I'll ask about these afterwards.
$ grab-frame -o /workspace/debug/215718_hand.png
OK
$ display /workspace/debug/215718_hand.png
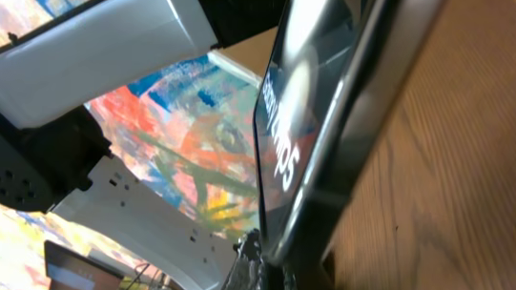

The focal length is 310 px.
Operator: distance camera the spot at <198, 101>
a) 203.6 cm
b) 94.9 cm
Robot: b
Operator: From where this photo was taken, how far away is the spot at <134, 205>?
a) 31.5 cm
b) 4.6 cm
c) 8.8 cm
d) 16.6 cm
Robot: a
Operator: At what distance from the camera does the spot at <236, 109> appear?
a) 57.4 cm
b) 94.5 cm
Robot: b
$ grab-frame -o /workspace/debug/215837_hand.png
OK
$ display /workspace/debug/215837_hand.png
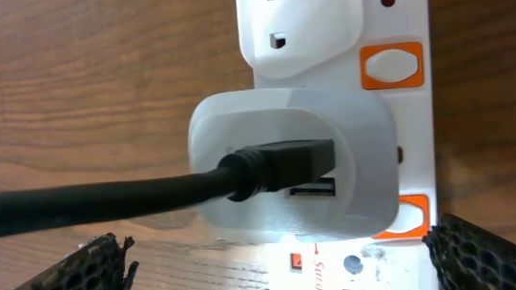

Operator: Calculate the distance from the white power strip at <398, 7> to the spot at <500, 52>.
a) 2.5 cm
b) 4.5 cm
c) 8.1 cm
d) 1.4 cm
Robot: b
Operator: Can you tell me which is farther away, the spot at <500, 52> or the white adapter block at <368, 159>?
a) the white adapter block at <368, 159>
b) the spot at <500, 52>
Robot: b
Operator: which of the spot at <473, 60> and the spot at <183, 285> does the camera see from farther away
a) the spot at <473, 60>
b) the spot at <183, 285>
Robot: b
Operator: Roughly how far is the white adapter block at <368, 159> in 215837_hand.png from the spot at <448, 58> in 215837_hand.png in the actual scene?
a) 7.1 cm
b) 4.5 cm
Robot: a
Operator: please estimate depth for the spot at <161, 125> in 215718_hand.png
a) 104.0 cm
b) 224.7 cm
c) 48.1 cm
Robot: a
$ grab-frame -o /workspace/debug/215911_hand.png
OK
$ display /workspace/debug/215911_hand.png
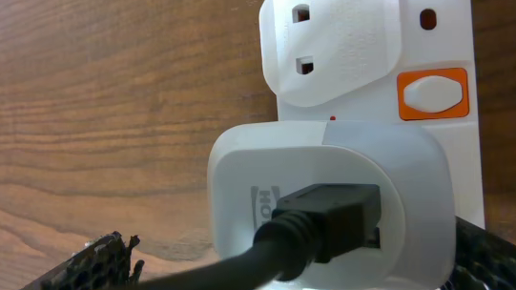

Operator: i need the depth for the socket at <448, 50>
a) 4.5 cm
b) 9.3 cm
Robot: b
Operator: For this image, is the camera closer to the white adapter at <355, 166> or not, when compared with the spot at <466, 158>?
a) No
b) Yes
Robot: b
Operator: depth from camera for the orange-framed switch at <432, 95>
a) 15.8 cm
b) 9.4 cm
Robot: b
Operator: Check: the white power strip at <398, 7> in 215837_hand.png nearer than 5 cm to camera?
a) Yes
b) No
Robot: b
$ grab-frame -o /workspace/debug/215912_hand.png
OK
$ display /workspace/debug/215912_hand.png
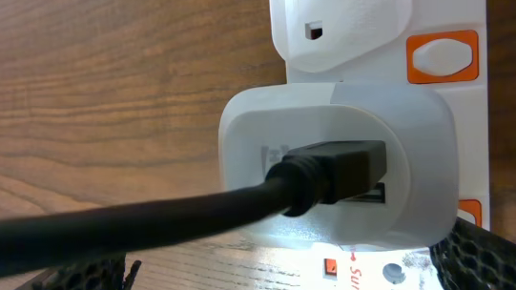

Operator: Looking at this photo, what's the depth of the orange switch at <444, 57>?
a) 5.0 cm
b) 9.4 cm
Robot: b
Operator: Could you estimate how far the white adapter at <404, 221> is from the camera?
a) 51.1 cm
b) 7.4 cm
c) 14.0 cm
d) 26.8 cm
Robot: b
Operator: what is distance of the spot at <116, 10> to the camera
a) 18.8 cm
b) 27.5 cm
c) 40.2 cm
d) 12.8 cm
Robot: a
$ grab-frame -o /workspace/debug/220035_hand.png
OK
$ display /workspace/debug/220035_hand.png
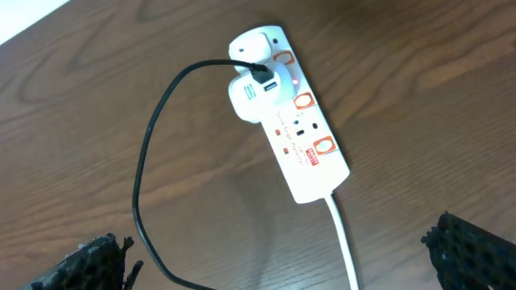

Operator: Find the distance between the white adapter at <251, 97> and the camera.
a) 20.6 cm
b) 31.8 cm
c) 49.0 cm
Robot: b
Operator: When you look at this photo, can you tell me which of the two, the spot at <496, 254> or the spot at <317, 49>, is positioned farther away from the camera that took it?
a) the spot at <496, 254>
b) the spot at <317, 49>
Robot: b
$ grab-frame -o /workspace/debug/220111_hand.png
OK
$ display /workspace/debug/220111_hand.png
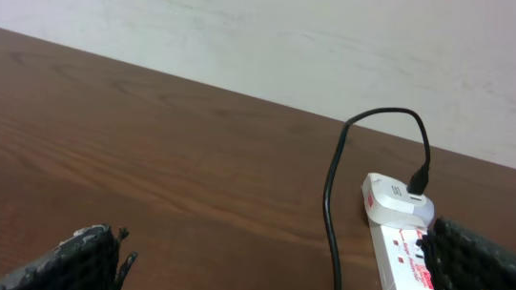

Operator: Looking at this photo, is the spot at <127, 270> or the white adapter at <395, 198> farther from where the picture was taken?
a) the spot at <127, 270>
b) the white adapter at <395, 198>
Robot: b
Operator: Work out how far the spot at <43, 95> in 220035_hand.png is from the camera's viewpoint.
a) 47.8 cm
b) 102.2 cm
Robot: a
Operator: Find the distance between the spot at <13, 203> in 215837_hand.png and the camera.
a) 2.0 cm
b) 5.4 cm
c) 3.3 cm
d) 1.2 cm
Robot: c
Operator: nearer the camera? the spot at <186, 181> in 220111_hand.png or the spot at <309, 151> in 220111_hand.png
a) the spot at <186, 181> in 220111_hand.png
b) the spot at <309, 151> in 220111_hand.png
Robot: a
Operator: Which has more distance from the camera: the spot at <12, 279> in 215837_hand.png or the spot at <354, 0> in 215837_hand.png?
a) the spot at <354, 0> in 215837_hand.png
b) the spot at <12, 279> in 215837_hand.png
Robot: b
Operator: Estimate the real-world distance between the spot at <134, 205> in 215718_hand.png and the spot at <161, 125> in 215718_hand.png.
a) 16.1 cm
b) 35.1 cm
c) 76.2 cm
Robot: c
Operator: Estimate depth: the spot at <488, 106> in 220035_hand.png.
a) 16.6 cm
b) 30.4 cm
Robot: b
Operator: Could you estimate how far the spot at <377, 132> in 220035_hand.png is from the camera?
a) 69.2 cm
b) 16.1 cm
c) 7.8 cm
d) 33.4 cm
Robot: d
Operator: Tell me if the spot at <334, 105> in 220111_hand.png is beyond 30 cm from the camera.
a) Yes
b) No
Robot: a
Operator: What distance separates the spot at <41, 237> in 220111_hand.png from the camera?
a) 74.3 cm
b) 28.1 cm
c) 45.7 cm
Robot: b
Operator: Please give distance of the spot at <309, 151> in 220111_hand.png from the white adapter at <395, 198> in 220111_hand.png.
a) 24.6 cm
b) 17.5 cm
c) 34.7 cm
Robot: b
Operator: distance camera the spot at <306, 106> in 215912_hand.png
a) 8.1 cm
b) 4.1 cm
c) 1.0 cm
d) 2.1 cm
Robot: a
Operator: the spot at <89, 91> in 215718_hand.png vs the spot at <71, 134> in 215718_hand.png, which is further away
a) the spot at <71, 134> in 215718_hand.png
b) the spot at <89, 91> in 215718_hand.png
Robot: a
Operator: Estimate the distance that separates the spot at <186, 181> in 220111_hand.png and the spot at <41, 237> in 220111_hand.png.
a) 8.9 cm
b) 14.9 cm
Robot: b
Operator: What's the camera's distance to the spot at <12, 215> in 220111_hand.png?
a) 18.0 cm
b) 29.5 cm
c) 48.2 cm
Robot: b
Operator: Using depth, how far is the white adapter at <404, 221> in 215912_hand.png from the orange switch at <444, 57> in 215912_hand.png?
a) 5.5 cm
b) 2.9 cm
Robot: a
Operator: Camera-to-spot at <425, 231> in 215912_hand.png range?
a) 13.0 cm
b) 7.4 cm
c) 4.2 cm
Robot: b
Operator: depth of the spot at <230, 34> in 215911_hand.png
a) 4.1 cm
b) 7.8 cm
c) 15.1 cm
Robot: c
